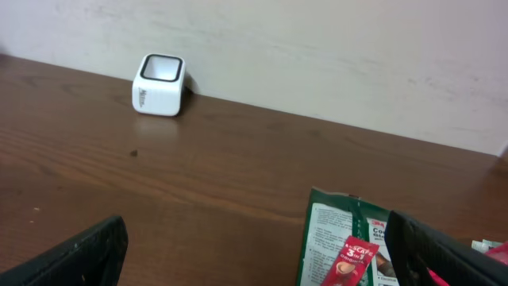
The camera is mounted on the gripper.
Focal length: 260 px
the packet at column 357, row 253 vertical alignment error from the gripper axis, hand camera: down by 6.2 inches
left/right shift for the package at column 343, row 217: right by 4.6 inches
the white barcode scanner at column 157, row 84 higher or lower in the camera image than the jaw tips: higher
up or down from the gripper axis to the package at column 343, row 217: down
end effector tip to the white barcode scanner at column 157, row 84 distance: 17.1 inches
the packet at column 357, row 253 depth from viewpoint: 11.1 inches
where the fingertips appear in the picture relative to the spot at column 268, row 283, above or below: above
